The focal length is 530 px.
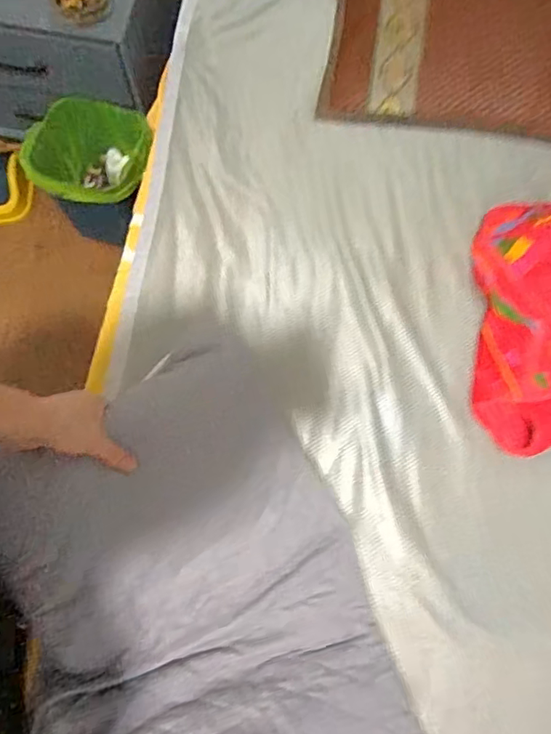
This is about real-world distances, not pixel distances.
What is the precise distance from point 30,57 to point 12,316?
59.9 cm

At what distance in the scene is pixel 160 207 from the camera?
915 mm

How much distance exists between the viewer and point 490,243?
3.070 feet

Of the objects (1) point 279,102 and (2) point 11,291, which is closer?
(1) point 279,102

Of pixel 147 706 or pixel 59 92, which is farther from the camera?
pixel 59 92

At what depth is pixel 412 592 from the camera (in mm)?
761

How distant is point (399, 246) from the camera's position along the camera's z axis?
938 millimetres

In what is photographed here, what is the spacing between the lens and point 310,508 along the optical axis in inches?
27.97

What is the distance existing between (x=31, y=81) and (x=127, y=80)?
21.3cm

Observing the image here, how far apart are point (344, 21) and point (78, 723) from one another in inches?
46.86

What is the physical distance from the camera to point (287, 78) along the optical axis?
102.5 cm

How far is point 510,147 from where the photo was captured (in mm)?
1010

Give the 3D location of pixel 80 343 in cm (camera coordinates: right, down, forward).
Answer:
(-48.7, -6.1, 135.8)

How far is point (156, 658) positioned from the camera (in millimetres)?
625

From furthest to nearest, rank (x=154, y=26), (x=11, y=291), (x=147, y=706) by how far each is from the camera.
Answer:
(x=11, y=291) → (x=154, y=26) → (x=147, y=706)

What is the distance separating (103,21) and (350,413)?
85.4 centimetres

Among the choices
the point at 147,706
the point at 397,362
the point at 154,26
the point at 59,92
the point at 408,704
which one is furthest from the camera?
the point at 59,92

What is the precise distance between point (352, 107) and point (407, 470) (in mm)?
685

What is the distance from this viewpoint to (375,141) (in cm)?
100.4

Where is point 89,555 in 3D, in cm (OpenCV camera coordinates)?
(-20.1, 20.5, 59.9)

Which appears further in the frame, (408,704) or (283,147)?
(283,147)

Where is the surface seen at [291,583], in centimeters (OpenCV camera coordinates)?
(2.1, 27.2, 68.1)

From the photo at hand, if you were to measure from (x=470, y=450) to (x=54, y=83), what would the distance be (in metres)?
1.099
